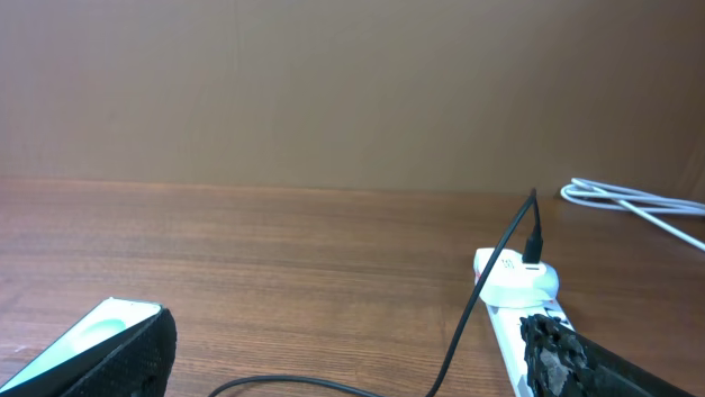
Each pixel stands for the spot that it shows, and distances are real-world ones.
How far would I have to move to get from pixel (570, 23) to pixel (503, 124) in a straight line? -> 16.3 cm.
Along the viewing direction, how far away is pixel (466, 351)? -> 32.3 cm.
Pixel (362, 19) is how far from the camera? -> 53.2 cm.
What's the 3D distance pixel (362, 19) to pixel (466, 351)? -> 45.7 cm.
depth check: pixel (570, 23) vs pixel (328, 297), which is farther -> Pixel (570, 23).
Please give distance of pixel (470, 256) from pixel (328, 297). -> 19.0 cm.
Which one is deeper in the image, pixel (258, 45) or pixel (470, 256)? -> Pixel (258, 45).
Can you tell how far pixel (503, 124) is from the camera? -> 58.5 cm.
